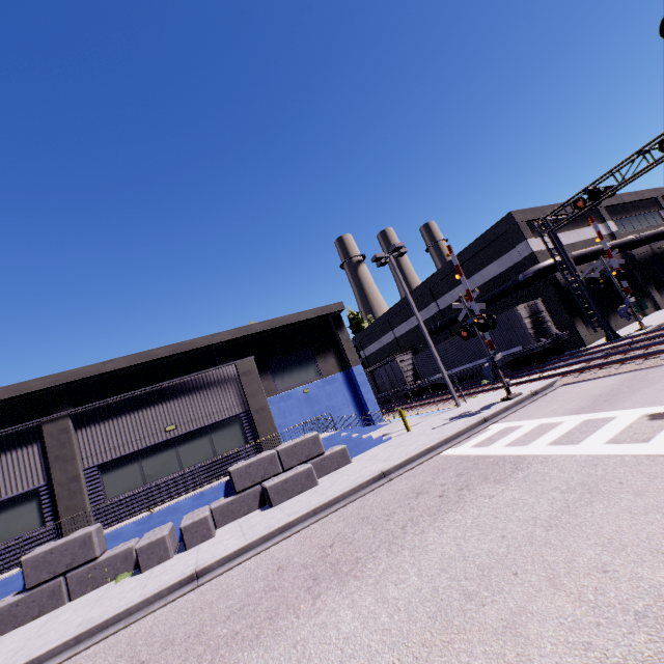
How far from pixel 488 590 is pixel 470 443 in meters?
7.60

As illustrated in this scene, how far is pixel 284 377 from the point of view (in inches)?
1040

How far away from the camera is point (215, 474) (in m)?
13.9

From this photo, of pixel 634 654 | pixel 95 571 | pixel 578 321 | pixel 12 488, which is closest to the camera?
pixel 634 654

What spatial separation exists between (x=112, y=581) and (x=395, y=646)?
1141 centimetres

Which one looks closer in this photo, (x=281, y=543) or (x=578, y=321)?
(x=281, y=543)

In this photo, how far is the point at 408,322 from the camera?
38.9 metres

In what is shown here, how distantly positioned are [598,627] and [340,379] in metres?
24.6

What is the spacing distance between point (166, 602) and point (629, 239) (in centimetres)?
3637

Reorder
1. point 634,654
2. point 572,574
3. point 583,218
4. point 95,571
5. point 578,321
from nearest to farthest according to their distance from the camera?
point 634,654 → point 572,574 → point 95,571 → point 578,321 → point 583,218

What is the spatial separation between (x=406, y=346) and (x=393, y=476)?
3056cm

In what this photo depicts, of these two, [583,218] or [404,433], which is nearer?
[404,433]

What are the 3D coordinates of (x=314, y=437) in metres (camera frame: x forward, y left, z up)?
(14.57, 0.75, -4.62)

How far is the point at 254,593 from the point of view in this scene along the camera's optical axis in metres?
6.73

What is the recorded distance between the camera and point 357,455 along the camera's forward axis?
52.1ft

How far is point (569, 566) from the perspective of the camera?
4145 mm

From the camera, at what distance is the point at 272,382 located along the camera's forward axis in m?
25.8

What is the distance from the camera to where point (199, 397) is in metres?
16.1

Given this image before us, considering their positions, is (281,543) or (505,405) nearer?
(281,543)

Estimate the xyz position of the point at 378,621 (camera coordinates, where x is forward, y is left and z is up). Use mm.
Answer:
(4520, -628, -3948)

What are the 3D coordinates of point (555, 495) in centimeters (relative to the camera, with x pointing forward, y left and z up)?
(593, -399, -292)

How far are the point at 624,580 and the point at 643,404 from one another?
7.05 meters

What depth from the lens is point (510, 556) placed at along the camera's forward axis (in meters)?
4.77
